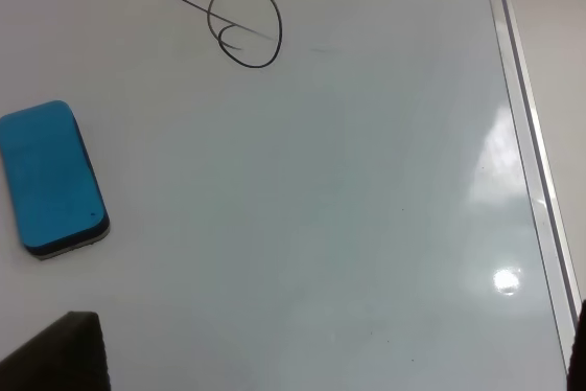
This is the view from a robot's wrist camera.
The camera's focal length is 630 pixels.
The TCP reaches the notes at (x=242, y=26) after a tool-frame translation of 57 mm to the left, 11 mm up and 436 mm forward.
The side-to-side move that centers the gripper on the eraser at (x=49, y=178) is 170 mm to the left.
